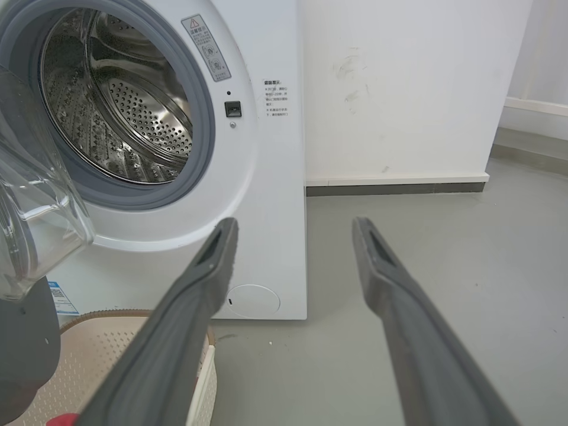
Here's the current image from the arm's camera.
- Determine whether the drum seen at [119, 100] is located at a distance greater than 1000 millimetres from the camera. True or false?
- false
- Determine whether pixel [489, 219] is located at a distance greater than 590 millimetres from the camera. True or false?
- true
- Determine whether pixel [258, 401] is located at a distance greater than 430 millimetres from the camera. True or false?
- true
- Determine whether pixel [199, 207] is located at a distance greater than 1000 millimetres from the camera. True or false?
- false
- Determine whether pixel [277, 97] is located at a distance greater than 200 millimetres from the camera. True or false?
- true
- Determine whether pixel [374, 371] is located at a distance greater than 900 millimetres from the camera. True or false?
- false
